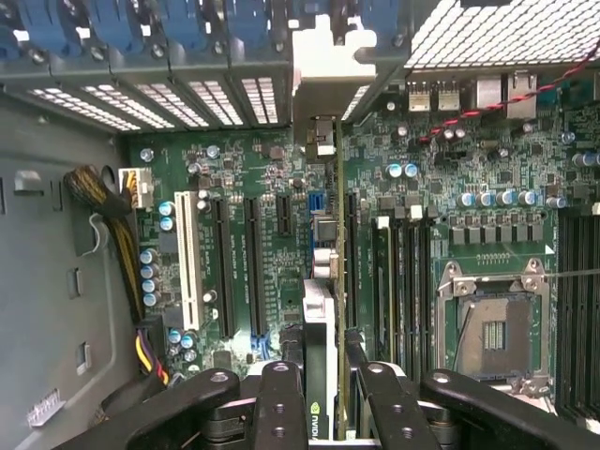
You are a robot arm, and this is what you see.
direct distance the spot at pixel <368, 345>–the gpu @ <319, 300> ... 0.12 m.
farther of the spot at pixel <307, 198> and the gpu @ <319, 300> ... The spot at pixel <307, 198>.
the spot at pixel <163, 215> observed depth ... 0.23 m.
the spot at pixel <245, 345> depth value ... 0.24 m.
